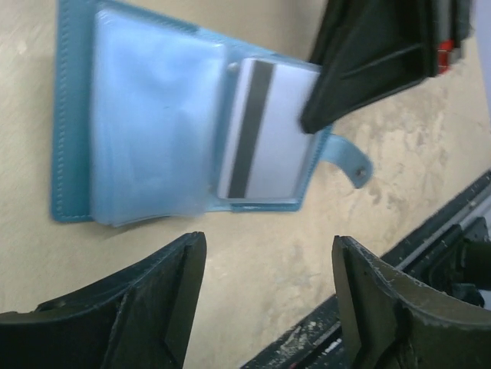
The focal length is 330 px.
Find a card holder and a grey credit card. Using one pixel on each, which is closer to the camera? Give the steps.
Card holder: at (182, 142), depth ≈ 17.4 cm
Grey credit card: at (270, 147), depth ≈ 21.1 cm
Compare the depths: 17.4 < 21.1
Closer: card holder
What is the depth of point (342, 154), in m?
0.217
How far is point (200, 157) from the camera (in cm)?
18.7
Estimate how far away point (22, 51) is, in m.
0.154
